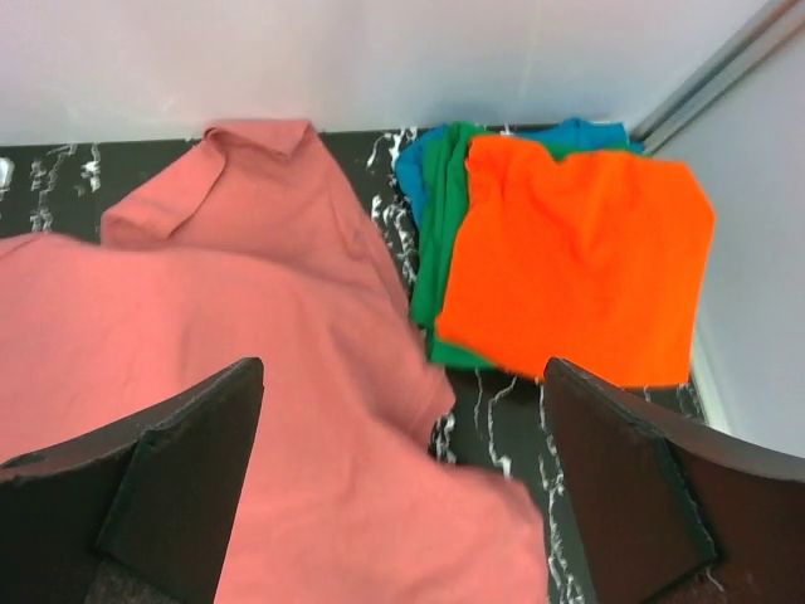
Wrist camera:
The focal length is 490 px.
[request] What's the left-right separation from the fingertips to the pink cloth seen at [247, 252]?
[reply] About 13.2 cm to the left.
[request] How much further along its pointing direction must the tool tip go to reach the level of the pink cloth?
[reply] That'd be 22.0 cm.
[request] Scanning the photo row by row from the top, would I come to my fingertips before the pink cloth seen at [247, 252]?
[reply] No.
